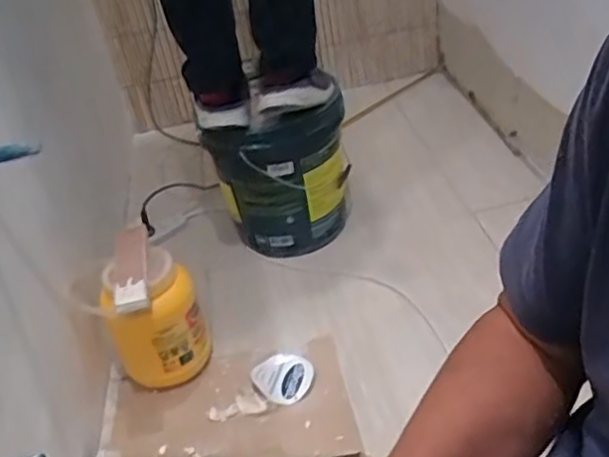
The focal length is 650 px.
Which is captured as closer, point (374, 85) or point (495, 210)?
point (495, 210)

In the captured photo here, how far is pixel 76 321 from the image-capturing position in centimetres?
109.8

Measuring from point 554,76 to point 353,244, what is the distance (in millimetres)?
593

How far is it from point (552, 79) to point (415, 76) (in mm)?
666

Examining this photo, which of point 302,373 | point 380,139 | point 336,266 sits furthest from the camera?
point 380,139

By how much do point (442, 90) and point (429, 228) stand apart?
601 millimetres

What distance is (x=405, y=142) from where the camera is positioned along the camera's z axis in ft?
5.591

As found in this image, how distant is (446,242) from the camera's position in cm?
143.5

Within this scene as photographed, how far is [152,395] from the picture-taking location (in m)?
1.175

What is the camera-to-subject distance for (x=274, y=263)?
4.625ft

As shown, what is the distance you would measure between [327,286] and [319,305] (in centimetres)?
6.0

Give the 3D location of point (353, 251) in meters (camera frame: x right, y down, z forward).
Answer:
(0.107, 0.051, 1.429)

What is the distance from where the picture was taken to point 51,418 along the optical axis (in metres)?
0.883

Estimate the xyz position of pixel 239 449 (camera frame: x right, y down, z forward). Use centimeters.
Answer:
(-9.9, 33.8, 99.8)

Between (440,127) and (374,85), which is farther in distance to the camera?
(374,85)

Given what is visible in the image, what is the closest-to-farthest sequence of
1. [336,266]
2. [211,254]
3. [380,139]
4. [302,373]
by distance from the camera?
[302,373] → [336,266] → [211,254] → [380,139]

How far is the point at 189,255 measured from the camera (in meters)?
1.538

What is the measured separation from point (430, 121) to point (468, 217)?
35.8 centimetres

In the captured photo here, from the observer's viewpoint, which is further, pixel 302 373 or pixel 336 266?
pixel 336 266

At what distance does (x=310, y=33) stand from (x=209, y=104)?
8.86 inches

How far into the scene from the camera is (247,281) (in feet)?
4.445

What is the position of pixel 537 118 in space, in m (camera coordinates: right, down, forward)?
(0.556, -0.262, 1.553)

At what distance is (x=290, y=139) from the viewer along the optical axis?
4.082ft
